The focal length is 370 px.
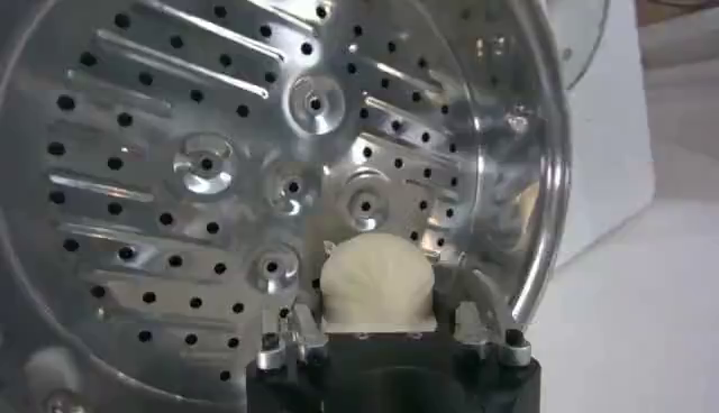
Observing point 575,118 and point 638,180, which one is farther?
point 638,180

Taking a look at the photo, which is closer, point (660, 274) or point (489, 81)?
point (489, 81)

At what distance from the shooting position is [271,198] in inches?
8.63

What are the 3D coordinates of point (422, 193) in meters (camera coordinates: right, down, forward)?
(0.042, -0.013, 0.256)

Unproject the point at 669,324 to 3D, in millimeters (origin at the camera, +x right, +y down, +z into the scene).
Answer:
(333, 123, 392)

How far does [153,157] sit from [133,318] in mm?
89

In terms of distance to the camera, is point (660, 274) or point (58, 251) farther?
point (660, 274)

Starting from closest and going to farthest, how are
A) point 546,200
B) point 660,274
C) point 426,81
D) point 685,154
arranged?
1. point 546,200
2. point 426,81
3. point 660,274
4. point 685,154

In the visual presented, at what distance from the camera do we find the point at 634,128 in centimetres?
55.7

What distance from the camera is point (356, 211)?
0.240 meters

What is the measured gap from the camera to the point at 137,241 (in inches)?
7.74

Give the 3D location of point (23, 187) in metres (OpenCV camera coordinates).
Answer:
(-0.161, -0.011, 0.172)

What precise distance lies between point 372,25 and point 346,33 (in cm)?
1.8

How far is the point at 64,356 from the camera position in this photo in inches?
7.24

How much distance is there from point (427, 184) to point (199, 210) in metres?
0.148

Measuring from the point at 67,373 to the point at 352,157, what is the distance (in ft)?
0.623

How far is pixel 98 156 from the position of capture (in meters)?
0.183

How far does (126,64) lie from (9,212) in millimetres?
89

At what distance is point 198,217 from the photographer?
0.678 feet

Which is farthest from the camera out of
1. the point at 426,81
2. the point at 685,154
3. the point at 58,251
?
the point at 685,154

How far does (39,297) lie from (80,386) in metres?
0.049

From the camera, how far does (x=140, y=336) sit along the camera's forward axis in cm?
20.7

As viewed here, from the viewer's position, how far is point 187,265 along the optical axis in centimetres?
20.9
